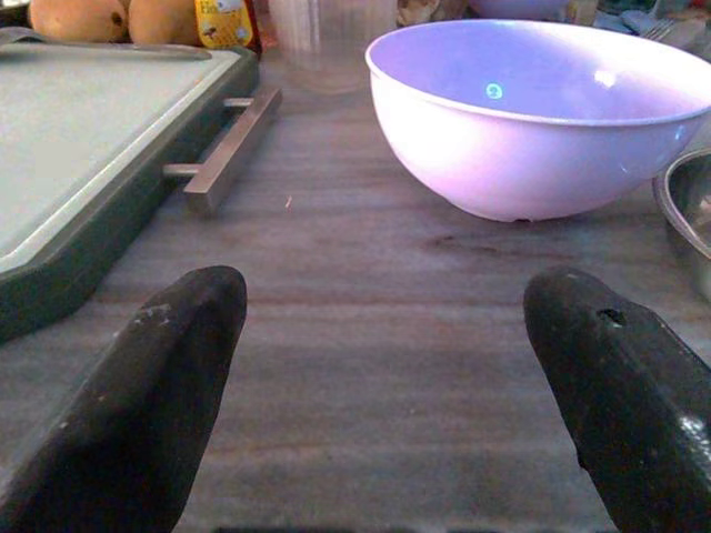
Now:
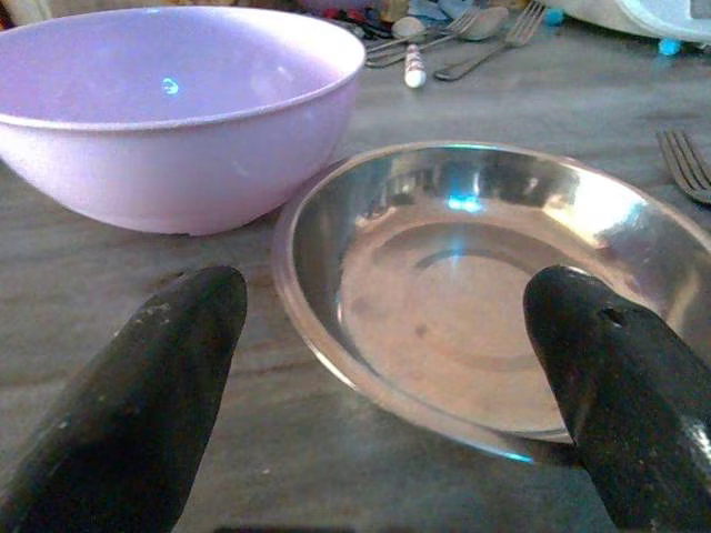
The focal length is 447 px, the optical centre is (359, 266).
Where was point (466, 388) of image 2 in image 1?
out of view
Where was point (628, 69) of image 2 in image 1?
out of view
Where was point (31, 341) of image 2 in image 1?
[350, 273]
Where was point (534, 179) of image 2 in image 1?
out of view
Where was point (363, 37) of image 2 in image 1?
hidden
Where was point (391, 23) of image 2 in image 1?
hidden
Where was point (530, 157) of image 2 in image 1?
out of view
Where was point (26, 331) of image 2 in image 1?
[343, 265]
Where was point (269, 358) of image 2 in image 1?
hidden
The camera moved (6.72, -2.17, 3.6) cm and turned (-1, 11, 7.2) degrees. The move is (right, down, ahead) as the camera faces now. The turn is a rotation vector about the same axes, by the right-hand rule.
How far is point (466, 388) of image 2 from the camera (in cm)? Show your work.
Match in image 1: out of view, so can't triangulate
Estimated depth: about 13.3 cm
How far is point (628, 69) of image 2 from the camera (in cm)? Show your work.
Match in image 1: out of view, so can't triangulate
Estimated depth: about 37.8 cm
